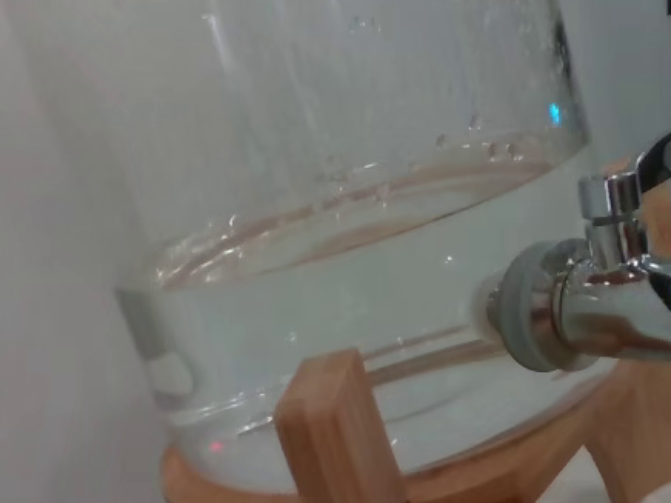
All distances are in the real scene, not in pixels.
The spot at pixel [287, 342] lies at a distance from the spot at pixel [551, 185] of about 8 centimetres.
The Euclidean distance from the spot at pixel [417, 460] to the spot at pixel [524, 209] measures 7 centimetres.
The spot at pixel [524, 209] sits 23 centimetres from the camera.
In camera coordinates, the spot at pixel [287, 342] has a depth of 24 centimetres.
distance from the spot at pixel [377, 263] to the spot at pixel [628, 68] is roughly 71 centimetres
